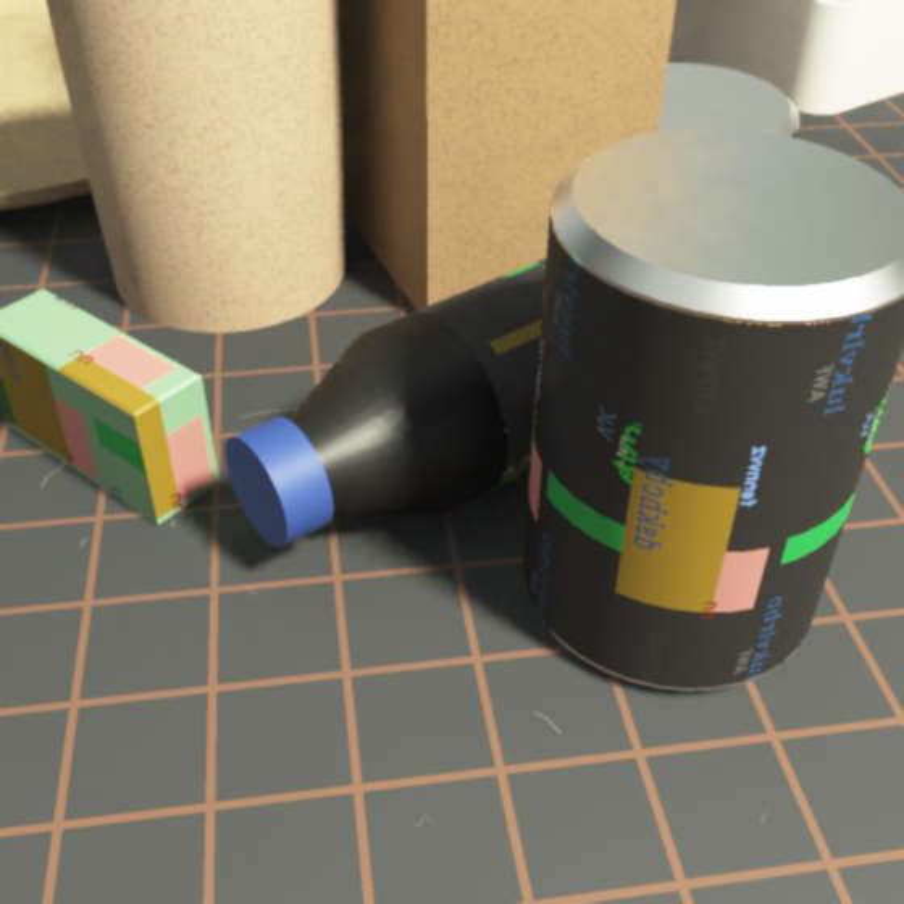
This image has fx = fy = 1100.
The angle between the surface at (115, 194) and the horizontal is 88 deg.
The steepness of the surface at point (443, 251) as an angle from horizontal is 90 deg.
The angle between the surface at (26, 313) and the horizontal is 0 deg.
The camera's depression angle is 40 deg.
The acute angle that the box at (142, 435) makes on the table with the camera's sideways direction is 38 deg.
